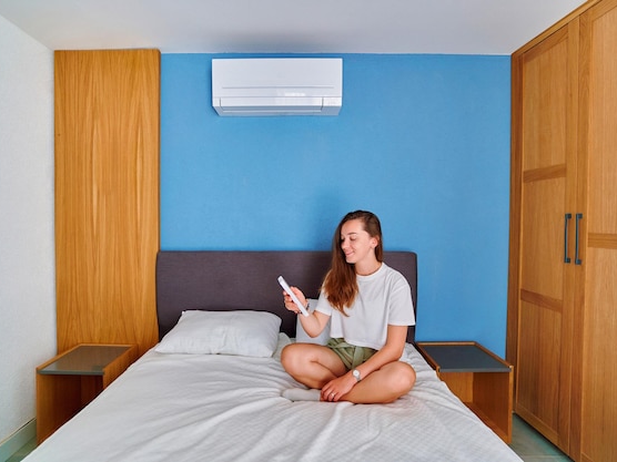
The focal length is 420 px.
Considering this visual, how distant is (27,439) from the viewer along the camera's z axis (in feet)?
7.55

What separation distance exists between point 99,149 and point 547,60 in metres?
2.72

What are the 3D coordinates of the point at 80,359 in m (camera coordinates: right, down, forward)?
(-1.30, 0.73, 2.37)

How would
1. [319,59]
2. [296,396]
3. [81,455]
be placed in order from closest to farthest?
[81,455] → [296,396] → [319,59]

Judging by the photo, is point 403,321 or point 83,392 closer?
point 403,321

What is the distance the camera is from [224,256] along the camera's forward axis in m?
2.64

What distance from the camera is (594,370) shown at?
2.07 meters

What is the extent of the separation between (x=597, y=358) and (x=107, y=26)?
307 cm

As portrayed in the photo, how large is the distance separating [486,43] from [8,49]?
2712 millimetres

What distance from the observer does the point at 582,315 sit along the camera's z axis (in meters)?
2.14

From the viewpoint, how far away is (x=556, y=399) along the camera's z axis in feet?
7.60

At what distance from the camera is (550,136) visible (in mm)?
2402

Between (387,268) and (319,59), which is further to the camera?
(319,59)

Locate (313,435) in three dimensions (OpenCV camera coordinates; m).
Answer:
(0.02, 0.69, 1.42)

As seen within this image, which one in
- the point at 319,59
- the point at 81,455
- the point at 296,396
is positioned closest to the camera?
the point at 81,455

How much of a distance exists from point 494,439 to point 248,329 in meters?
1.27

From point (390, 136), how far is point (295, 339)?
4.62 feet

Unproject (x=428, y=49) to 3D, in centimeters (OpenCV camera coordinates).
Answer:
(75, -114, 267)

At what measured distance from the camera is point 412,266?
2.66 metres

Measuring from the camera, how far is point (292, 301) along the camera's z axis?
194 cm

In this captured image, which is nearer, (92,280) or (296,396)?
(296,396)

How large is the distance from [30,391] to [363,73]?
276 centimetres

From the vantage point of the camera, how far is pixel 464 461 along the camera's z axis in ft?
4.31
